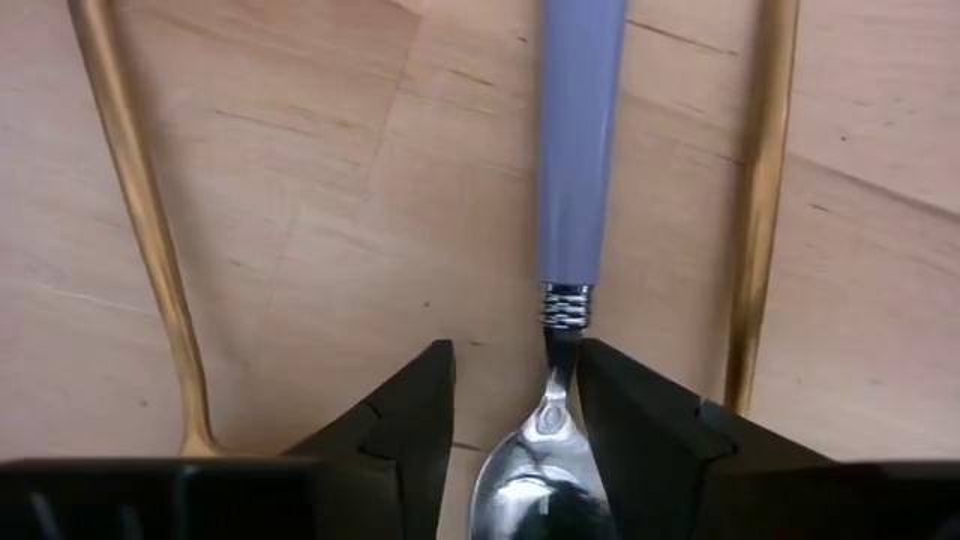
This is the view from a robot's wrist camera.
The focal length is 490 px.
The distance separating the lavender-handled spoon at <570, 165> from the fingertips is 4.3 centimetres.
